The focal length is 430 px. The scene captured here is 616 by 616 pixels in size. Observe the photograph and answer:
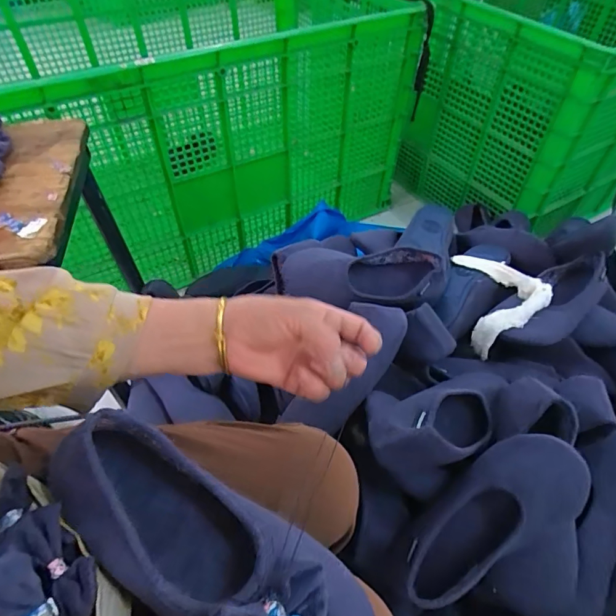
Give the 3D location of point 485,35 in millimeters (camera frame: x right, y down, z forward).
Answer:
(407, -624, 977)

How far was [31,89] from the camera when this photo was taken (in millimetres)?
683

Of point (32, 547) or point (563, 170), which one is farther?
point (563, 170)

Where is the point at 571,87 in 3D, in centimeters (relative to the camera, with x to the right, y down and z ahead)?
(54.4, -45.3, 87.9)

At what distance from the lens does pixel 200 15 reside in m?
1.307

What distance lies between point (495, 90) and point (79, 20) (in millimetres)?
1118

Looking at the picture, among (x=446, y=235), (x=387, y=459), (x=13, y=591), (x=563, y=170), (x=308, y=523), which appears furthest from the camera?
(x=563, y=170)

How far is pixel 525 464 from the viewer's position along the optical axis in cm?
46.9

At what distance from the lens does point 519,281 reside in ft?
2.216

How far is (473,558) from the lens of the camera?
0.459 metres

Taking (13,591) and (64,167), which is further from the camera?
(64,167)

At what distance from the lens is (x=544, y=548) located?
1.456 feet

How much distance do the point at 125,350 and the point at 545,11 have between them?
1874 millimetres

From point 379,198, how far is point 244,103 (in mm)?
553

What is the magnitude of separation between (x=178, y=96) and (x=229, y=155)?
16.6 centimetres

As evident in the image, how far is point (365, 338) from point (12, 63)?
52.40 inches

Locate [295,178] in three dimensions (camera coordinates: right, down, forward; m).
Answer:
(-0.032, -0.330, 1.092)

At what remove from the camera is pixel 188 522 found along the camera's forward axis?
311 mm

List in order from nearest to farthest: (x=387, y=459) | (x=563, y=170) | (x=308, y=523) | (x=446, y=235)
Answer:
(x=308, y=523)
(x=387, y=459)
(x=446, y=235)
(x=563, y=170)

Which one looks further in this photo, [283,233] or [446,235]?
[283,233]

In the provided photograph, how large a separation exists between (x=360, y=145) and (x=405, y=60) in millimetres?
221

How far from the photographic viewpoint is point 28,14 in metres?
1.121

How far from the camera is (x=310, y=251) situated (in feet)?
2.126
